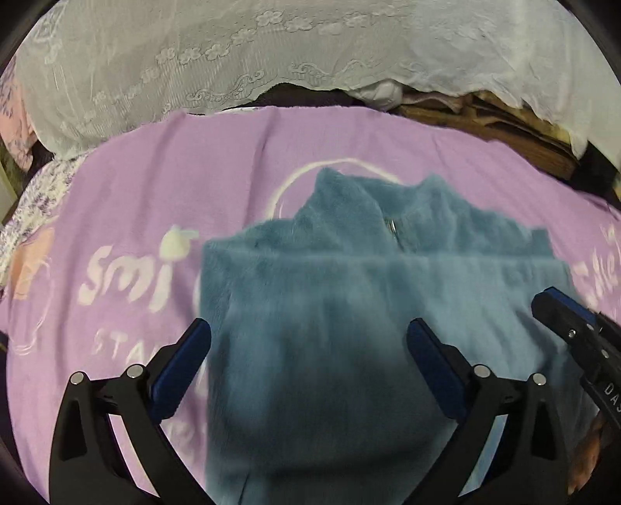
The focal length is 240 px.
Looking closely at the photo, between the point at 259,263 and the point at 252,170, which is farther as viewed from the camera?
the point at 252,170

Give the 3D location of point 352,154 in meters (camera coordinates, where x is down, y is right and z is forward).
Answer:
(-0.121, 0.052, 0.267)

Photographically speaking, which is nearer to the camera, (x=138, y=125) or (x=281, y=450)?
(x=281, y=450)

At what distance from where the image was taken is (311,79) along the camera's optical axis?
0.390 metres

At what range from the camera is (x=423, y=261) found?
0.150m

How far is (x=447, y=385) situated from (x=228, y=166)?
0.281m

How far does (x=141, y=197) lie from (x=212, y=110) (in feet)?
1.051

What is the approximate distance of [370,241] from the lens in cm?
18.3

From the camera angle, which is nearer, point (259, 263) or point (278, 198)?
point (259, 263)

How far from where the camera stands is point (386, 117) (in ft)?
1.009

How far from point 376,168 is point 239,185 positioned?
0.155 m

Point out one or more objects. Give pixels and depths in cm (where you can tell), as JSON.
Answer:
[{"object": "purple blanket", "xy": [163, 187], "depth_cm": 23.7}, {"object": "white lace cover", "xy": [272, 58]}, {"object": "floral cloth", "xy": [35, 202]}]

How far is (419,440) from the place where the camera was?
0.292 ft

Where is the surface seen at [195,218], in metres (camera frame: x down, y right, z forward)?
(-0.035, -0.110, 0.210)

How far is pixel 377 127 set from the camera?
288 mm

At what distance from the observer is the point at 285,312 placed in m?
0.135

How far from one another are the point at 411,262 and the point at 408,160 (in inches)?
6.52

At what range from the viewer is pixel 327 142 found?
0.921 ft
